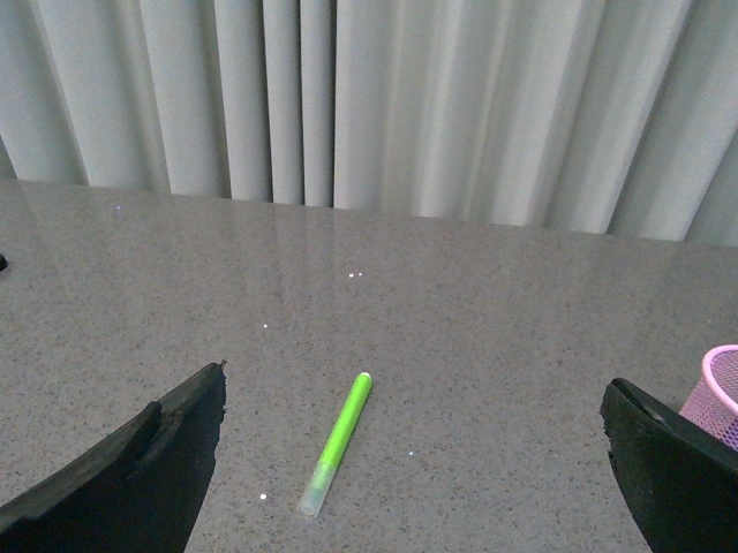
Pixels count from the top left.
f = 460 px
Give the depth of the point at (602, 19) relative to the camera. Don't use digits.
twenty-three inches
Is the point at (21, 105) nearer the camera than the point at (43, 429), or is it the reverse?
the point at (43, 429)
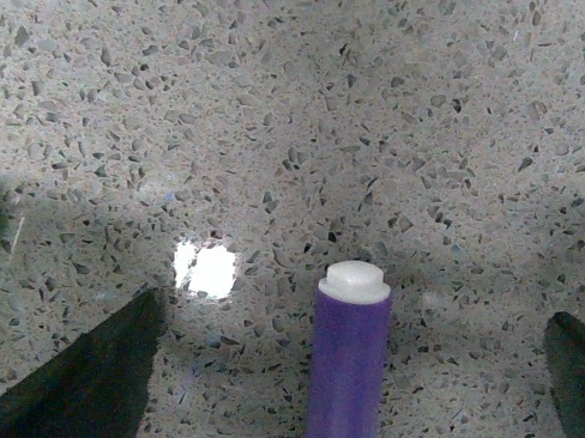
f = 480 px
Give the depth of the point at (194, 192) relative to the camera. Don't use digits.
four inches
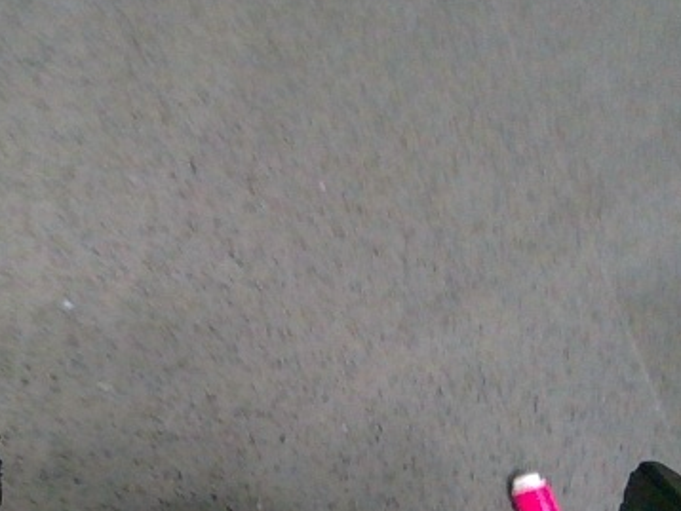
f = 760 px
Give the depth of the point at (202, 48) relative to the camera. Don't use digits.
fifteen inches
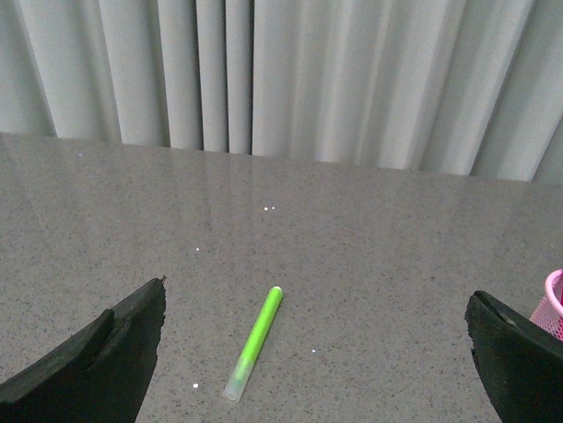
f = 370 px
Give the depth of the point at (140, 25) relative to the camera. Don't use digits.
twenty-five inches
